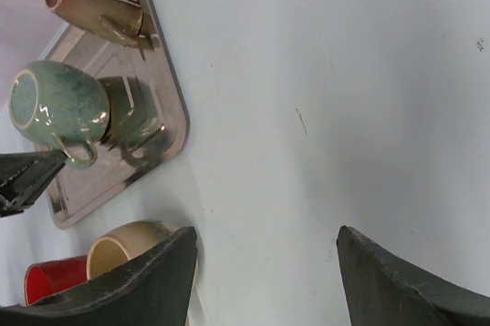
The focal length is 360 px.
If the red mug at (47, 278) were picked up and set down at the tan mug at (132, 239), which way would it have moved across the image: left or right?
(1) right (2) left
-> 1
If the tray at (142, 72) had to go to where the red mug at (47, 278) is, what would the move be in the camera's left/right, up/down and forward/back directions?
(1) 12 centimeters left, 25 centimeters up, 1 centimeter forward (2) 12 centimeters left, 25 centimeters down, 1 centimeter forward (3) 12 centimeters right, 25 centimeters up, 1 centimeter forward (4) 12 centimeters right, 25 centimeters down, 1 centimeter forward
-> 2
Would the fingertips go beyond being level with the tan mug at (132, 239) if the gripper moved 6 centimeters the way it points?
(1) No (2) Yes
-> 1
